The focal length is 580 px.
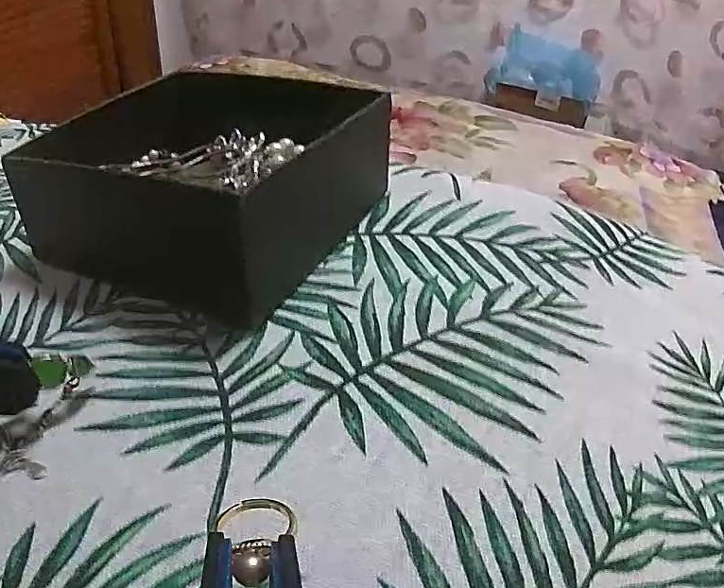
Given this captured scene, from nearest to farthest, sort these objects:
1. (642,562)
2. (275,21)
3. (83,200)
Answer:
1. (642,562)
2. (83,200)
3. (275,21)

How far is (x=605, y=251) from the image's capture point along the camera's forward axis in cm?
27.1

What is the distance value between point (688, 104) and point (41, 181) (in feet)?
6.965

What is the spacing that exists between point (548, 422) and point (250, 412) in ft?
0.324

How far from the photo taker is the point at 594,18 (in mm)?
1762

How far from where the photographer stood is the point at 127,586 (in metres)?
0.128

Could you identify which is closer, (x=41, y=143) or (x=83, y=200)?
(x=83, y=200)

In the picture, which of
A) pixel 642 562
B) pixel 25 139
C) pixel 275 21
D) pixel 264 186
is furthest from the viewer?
pixel 275 21

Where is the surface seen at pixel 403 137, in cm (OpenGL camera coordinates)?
(9.1, 32.1, -116.8)

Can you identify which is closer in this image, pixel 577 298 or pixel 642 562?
pixel 642 562

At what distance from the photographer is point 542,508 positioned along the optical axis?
15.8 cm

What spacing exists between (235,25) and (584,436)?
2344mm

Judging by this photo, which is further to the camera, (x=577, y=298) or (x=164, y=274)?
(x=577, y=298)

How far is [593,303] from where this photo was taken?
0.793 feet

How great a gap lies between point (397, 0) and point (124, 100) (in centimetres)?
194.2

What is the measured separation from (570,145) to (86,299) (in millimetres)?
1203

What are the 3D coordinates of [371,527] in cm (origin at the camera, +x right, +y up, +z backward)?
(0.4, -6.3, -15.0)

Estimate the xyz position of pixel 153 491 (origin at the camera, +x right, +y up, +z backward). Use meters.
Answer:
(-0.059, -0.056, -0.153)

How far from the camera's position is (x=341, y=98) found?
0.278 metres

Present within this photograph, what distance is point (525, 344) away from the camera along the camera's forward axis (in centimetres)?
21.5

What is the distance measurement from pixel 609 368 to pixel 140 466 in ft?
0.560

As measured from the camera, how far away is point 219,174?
0.838 ft

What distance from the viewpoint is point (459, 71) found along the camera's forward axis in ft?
6.637
